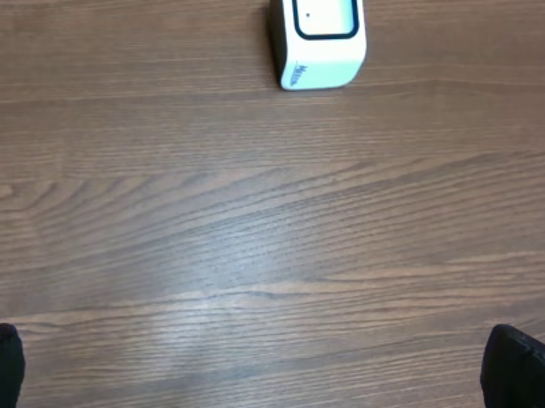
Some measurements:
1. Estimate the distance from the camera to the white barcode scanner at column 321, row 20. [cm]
45.2 centimeters.
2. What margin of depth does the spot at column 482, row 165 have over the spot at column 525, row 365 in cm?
45.4 centimeters behind.
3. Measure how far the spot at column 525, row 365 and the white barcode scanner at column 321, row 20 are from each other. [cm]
That's roughly 43.0 centimeters.
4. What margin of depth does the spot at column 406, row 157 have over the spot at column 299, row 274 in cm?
Around 6.9 centimeters deeper.
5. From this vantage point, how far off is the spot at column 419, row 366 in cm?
Roughly 44.7 centimeters.
